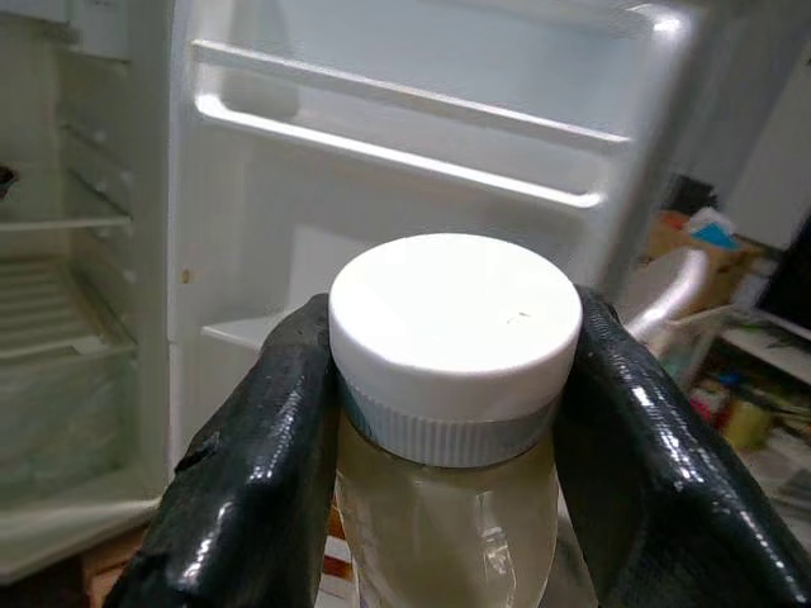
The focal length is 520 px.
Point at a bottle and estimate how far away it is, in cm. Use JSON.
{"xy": [454, 328], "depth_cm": 6.9}
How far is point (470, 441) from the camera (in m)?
0.067
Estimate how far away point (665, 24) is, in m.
0.333
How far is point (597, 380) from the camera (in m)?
0.069
